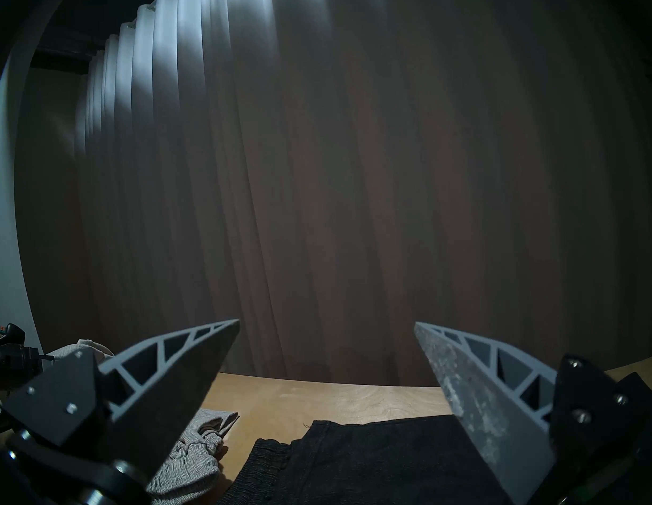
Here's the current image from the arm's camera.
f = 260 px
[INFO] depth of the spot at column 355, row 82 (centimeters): 84.6
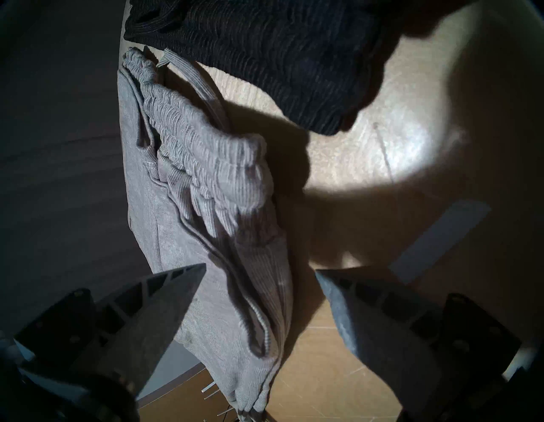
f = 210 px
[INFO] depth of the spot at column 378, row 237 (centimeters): 8.2
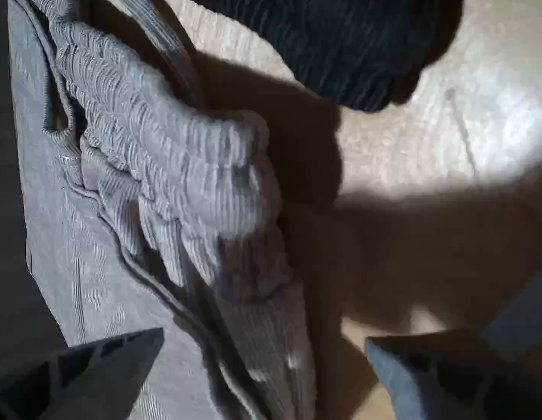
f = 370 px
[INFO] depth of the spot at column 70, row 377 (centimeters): 7.2
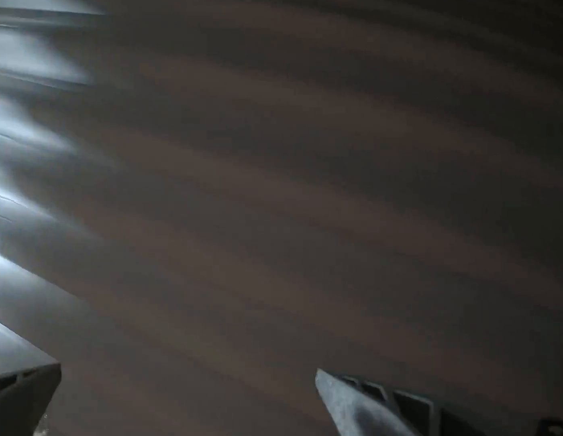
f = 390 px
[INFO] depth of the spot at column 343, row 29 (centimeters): 91.6
